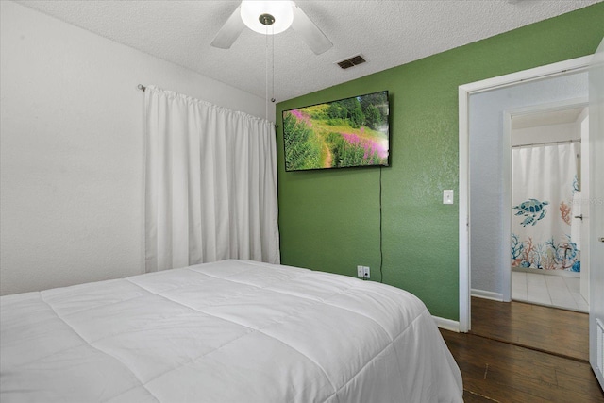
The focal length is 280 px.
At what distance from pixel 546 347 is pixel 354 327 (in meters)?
2.12

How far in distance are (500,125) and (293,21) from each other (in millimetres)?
2846

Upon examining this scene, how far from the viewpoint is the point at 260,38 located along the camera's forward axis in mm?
2227

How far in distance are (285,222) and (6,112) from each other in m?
2.61

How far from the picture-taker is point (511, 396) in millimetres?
1594

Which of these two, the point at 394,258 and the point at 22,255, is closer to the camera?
the point at 22,255

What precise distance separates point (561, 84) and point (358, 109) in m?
2.21

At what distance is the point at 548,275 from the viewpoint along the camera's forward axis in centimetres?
418

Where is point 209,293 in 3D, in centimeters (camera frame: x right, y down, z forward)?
(-44, 44, 136)

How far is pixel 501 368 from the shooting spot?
1.88 m

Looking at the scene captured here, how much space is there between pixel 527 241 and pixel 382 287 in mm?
4282

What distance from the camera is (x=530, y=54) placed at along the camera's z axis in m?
2.09

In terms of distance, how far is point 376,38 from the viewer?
2.23 metres

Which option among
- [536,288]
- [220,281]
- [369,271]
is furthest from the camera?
[536,288]

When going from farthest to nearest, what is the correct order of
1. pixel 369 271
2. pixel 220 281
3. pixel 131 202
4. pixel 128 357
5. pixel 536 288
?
pixel 536 288, pixel 369 271, pixel 131 202, pixel 220 281, pixel 128 357

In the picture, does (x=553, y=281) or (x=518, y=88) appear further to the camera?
(x=553, y=281)

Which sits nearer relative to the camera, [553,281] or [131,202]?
[131,202]

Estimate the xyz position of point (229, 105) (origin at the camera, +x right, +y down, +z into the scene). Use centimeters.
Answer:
(-80, -107, 315)

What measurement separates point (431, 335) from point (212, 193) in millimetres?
2243

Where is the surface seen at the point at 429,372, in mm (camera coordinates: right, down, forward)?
(537, 718, 1189)

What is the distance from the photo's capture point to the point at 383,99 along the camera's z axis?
8.61ft

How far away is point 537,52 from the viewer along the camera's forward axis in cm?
207

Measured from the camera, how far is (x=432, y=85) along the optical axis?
8.25ft
